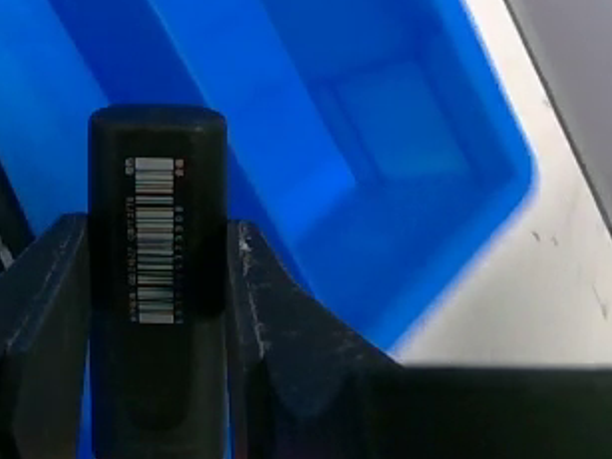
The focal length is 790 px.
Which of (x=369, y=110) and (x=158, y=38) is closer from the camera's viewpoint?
(x=158, y=38)

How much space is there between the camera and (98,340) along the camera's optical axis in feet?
0.482

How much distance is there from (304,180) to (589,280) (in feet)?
0.672

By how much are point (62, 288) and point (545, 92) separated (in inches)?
16.17

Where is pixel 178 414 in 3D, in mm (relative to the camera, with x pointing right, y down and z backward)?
(-25, 35, -153)

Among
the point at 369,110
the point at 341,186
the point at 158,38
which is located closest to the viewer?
the point at 158,38

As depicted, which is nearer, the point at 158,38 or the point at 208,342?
the point at 208,342

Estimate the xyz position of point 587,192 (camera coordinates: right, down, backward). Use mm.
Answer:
(151, -21, -452)

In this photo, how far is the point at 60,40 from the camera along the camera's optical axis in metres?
0.253

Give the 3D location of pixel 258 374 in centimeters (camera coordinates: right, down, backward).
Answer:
(-0.5, 1.5, -8.2)

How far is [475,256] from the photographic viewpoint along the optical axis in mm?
264

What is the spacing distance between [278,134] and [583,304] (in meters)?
0.220

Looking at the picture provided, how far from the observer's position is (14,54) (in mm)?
243

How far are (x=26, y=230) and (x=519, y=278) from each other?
0.862 feet

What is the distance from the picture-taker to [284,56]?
31.5 cm

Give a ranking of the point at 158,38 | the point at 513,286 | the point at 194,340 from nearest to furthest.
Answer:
the point at 194,340, the point at 158,38, the point at 513,286

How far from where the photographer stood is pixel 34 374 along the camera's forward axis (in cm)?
9.0

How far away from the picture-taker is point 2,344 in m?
0.085

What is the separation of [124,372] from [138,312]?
13 mm

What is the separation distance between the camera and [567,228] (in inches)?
17.30

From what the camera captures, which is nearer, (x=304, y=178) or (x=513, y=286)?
(x=304, y=178)

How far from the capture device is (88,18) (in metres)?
0.241

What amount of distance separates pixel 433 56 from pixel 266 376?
0.211 m
